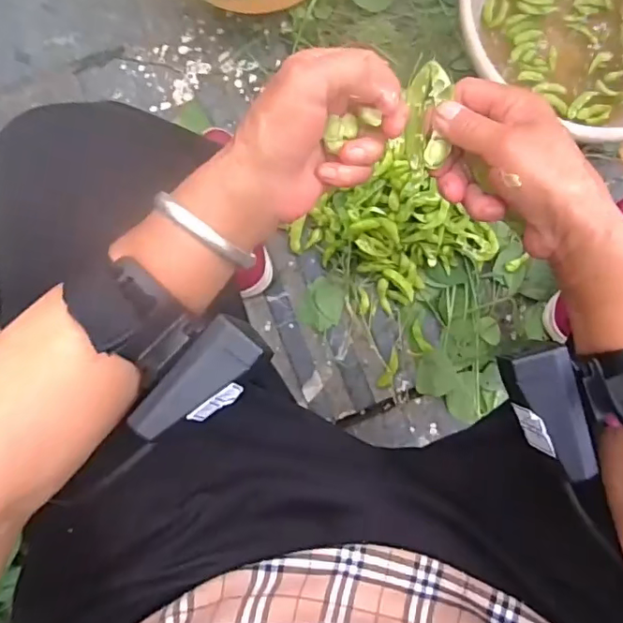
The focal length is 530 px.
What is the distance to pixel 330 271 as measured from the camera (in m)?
0.74

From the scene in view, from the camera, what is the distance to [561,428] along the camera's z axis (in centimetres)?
25.9

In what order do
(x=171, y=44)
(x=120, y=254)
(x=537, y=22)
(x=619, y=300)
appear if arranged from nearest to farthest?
1. (x=619, y=300)
2. (x=120, y=254)
3. (x=537, y=22)
4. (x=171, y=44)

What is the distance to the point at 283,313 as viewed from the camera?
0.76 m

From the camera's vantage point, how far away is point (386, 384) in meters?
0.73

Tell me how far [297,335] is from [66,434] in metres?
0.50

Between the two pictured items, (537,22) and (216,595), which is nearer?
(216,595)

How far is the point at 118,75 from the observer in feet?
2.57

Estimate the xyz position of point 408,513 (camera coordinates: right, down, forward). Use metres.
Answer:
(0.066, 0.128, 0.352)

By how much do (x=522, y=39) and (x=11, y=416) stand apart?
729mm

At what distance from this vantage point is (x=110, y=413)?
28.5 cm

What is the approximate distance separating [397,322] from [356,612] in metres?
0.46

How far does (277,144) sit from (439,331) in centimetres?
52.3

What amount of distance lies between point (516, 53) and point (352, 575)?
673mm

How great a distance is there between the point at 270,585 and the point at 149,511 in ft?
0.26

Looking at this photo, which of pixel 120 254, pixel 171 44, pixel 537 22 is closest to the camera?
pixel 120 254

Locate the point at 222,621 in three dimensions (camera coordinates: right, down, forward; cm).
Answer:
(-4.3, 16.3, 31.5)

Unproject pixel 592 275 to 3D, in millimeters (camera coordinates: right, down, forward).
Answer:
(141, -18, 245)

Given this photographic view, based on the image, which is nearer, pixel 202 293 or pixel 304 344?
pixel 202 293

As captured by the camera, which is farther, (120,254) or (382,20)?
(382,20)

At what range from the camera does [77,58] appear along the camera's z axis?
79.1 cm

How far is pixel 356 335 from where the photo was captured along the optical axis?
2.448 feet

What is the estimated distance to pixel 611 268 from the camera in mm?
239
